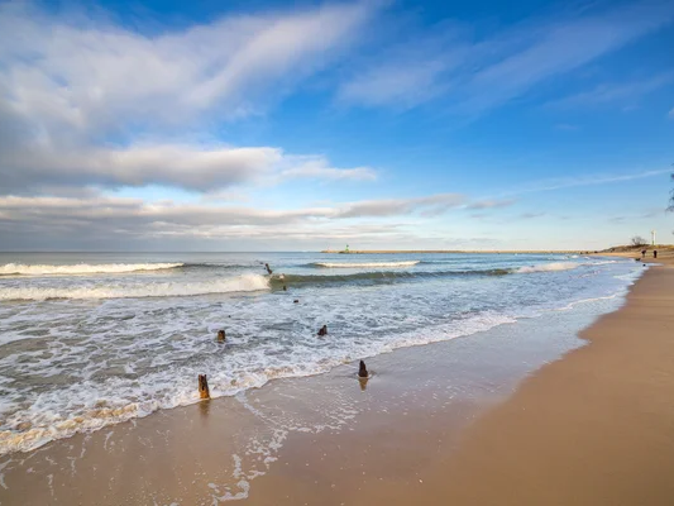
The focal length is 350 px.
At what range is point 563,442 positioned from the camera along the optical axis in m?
3.72

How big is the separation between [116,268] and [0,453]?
107ft

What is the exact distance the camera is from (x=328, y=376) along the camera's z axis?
20.8ft

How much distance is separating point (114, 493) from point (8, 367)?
575 centimetres

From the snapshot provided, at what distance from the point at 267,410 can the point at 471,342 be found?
5541 millimetres

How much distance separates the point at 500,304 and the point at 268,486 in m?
13.7

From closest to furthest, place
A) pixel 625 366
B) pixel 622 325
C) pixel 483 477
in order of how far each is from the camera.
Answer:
1. pixel 483 477
2. pixel 625 366
3. pixel 622 325

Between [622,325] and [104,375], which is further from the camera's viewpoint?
[622,325]

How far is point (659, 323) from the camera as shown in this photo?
9.79 m

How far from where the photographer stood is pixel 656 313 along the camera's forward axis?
445 inches

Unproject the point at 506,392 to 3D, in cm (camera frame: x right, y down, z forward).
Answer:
(258, 214, 523)

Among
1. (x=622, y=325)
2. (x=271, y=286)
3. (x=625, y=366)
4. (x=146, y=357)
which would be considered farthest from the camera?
(x=271, y=286)

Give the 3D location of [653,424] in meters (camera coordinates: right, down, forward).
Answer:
(3.72, 2.02, 4.02)

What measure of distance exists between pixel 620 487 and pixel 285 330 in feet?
26.7

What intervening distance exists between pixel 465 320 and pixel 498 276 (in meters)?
22.2

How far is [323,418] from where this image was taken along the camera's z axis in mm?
4563

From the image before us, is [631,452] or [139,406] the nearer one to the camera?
[631,452]

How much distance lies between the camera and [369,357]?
745cm

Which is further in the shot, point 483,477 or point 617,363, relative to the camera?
point 617,363

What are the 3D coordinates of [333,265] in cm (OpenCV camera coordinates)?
(-50, 174, 4700)

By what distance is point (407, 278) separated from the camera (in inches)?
1120

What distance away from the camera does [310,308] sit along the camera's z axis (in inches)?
561

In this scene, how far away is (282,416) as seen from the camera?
4.63m
